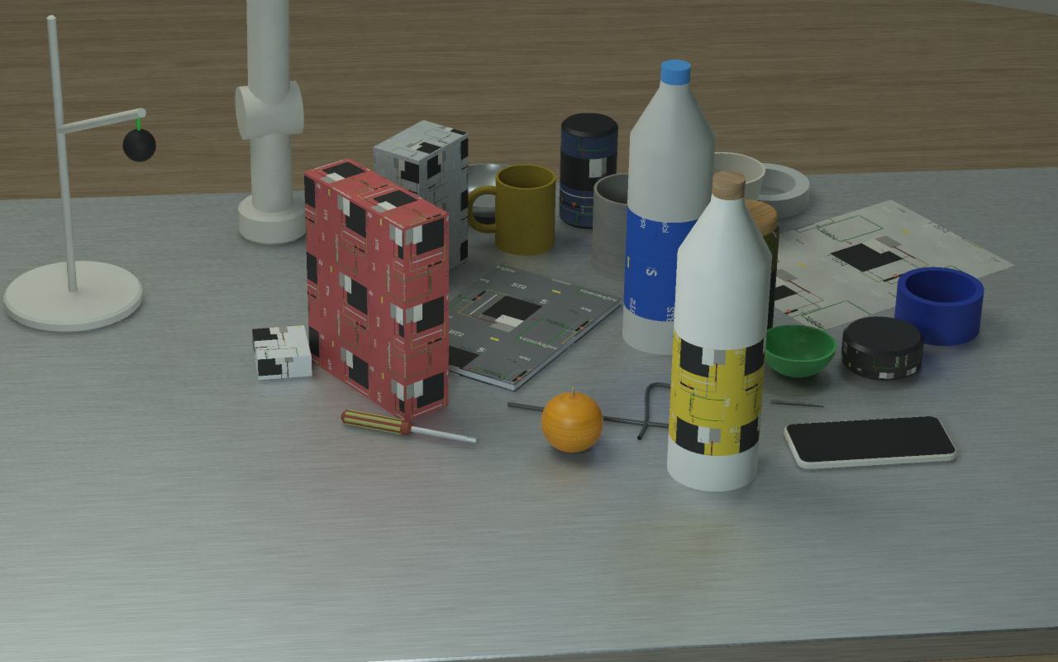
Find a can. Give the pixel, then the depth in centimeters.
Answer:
[584,164], 283.8 centimeters

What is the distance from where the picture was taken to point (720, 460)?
235.8cm

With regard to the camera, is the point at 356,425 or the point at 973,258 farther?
the point at 973,258

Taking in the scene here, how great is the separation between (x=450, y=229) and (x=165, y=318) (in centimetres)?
33.2

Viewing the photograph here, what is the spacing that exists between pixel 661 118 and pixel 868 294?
0.382 meters

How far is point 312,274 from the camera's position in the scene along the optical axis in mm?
2533

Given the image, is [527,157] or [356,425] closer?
[356,425]

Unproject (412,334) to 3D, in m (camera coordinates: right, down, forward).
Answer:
(-0.115, 0.004, 2.440)

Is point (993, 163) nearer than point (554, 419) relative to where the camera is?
No

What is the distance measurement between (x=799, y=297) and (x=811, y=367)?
0.664 feet

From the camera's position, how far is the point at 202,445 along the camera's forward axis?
2435 millimetres

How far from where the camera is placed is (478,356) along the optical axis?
2586 millimetres

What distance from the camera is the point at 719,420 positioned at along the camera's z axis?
7.668ft

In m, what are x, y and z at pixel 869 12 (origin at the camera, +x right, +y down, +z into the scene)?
(0.797, -0.743, 5.768)

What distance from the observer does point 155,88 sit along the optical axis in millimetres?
5298

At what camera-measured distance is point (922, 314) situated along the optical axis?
2632 millimetres

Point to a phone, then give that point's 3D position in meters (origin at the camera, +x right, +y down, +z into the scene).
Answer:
(869, 443), at (0.338, 0.111, 2.444)

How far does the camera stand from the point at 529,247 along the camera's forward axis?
2.812 meters

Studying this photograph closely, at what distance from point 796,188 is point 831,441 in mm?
562
